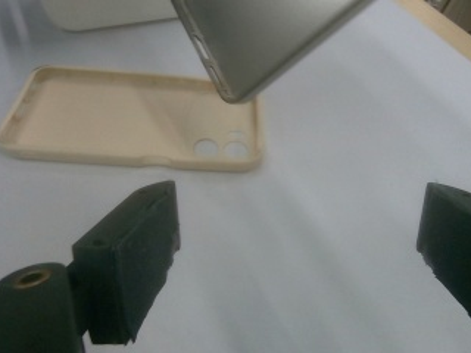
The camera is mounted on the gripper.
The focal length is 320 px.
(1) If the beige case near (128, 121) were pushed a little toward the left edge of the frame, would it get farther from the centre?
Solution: yes
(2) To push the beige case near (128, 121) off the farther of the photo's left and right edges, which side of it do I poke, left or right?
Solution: left
